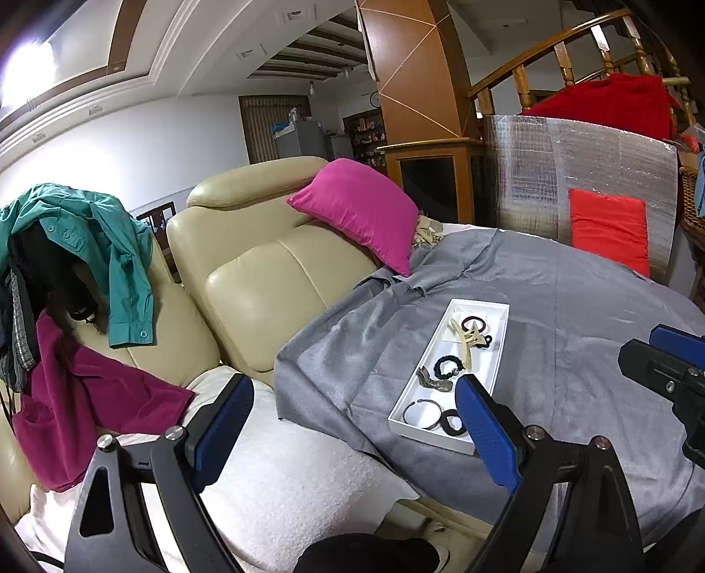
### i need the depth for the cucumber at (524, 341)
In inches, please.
I'd need a view that shows the cucumber, and this one doesn't.

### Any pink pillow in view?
yes

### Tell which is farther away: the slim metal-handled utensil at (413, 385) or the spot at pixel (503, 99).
I don't see the slim metal-handled utensil anywhere in the frame.

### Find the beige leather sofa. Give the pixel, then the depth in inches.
(264, 273), 25.5 inches

